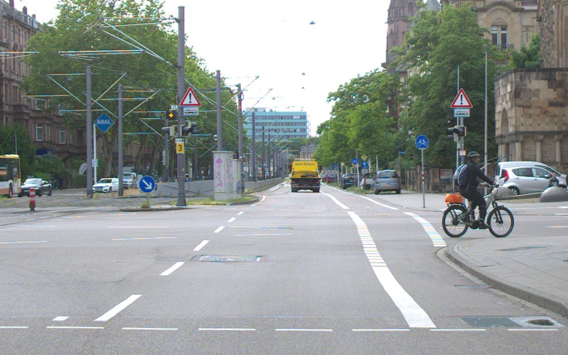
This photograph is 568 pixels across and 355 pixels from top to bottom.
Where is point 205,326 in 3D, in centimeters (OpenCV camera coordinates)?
(-75, 142, 1275)

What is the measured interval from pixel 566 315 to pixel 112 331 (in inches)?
191

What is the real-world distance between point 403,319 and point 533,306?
7.84 ft

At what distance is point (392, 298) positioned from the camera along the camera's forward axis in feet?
51.7

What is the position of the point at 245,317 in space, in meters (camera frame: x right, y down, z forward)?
(-0.39, 1.40, 13.37)

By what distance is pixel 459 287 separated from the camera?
17.9 metres

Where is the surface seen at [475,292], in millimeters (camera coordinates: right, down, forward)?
(2443, 1446, 16852)

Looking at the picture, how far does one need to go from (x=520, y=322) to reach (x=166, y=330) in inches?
138

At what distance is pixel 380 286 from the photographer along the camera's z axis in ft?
58.3

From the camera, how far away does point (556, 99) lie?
2815 inches

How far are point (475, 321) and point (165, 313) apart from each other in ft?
10.5

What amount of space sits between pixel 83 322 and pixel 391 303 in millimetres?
3865

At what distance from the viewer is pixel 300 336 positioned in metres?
11.9

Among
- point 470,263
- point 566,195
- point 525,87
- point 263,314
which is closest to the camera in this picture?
point 263,314

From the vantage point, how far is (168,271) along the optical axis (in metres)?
19.4

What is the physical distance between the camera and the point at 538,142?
71997mm

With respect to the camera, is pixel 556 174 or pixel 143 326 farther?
pixel 556 174

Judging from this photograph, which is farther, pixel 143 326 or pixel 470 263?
pixel 470 263

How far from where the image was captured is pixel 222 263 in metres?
21.7

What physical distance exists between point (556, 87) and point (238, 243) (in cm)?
4808

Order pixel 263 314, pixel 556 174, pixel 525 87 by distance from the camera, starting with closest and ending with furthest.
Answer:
pixel 263 314 < pixel 556 174 < pixel 525 87

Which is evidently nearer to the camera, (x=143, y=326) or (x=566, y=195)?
(x=143, y=326)

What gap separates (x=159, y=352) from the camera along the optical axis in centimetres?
1072
